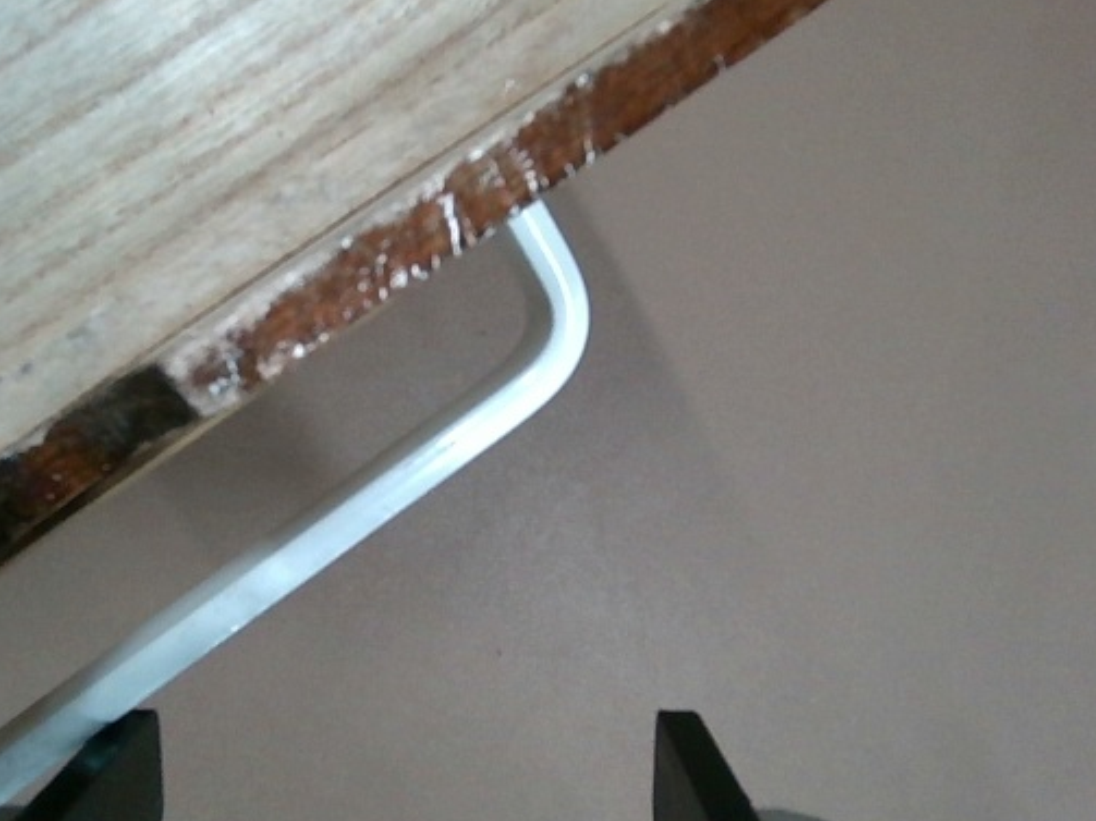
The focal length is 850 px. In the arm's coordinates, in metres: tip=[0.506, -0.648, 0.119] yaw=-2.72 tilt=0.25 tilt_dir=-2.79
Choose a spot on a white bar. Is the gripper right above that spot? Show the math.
White bar: at (410, 495)
Spot straight below the gripper: (338, 582)
Offset right in the picture ≈ -0.002 m
Offset up in the picture ≈ 0.055 m
Picture right, in the arm's axes = (cos(yaw), sin(yaw)) = (cos(-2.72), sin(-2.72)) = (-0.912, -0.409)
Picture up, in the arm's axes = (-sin(yaw), cos(yaw)) = (0.409, -0.912)
Move = offset right × picture right + offset up × picture up = -0.002 × (-0.912, -0.409) + 0.055 × (0.409, -0.912) = (0.024, -0.049) m
Target = tip + move = (0.506, -0.648) + (0.024, -0.049) = (0.530, -0.697) m
Length of the move = √(0.024² + (-0.049)²) = 0.055 m
Lined up (within 0.02 m)? 0.055 ≥ 0.02, so no
